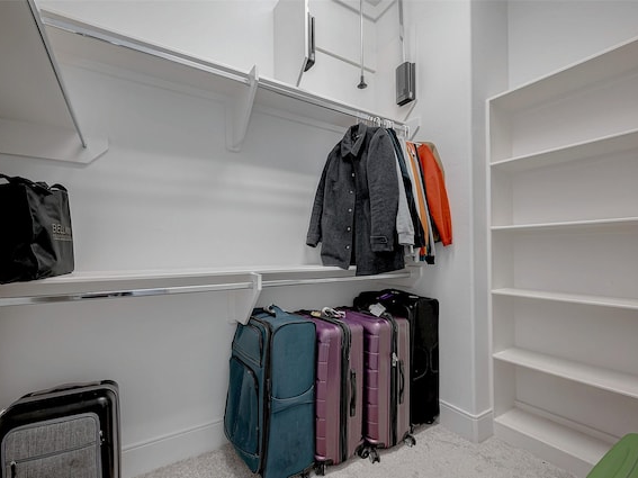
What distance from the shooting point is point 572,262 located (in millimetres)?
1653

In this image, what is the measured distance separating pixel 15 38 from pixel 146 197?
752 mm

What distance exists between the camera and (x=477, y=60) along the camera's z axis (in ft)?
5.81

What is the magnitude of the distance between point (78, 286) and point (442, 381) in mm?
1988

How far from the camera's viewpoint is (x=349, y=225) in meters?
1.75

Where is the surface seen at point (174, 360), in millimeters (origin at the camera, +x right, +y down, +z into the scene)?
(-718, 606, 1512)

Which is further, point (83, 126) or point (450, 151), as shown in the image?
point (450, 151)

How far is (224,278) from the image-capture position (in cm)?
162

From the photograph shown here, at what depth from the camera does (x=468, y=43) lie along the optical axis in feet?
5.74

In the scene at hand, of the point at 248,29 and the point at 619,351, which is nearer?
the point at 619,351

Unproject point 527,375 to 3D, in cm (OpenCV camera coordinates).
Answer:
(124, 81, 182)

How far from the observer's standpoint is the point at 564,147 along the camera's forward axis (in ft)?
4.78

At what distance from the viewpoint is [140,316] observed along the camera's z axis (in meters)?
1.44

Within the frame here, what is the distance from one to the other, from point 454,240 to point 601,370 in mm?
922

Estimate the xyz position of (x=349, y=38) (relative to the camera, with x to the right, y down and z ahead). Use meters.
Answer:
(0.23, -1.51, 2.30)

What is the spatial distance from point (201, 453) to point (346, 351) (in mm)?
913

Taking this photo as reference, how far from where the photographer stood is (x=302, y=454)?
136 cm

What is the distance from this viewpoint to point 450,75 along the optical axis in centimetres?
186

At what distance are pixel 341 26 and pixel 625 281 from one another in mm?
2350

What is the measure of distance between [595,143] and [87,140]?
2285 millimetres

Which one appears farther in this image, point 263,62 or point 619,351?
point 263,62
